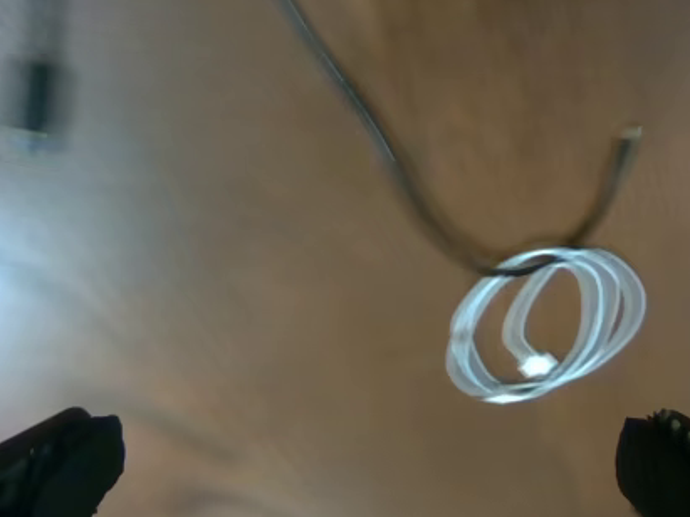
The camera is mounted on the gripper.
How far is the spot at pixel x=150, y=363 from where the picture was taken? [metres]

0.301 m

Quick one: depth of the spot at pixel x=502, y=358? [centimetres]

36.2 cm

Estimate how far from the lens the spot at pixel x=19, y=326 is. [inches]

10.9 in

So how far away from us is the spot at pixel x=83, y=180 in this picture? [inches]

10.0 in

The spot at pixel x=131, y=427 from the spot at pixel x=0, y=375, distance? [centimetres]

7.2 cm

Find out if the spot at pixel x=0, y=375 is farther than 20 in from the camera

nope

